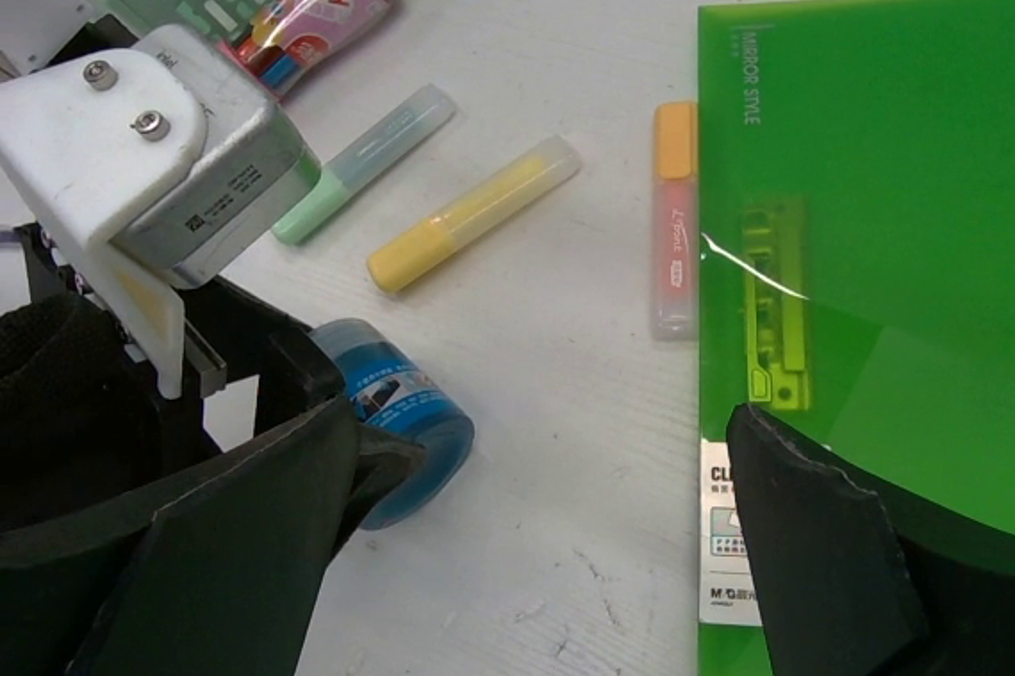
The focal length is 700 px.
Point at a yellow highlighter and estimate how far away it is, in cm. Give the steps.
Position in the image: (548, 163)
Edge pixels: (375, 279), (571, 148)
Size in pixels = √((571 - 375)² + (279 - 148)²) = 236 px
Real size ≈ 11.7 cm
Distance = focal length · real size / size in pixels = 700 · 11.7 / 236 = 34.7 cm
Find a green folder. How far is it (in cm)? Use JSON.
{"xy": [921, 157], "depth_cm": 31.2}
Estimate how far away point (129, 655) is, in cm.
7.4
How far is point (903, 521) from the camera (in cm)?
8.5
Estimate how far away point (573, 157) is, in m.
0.349
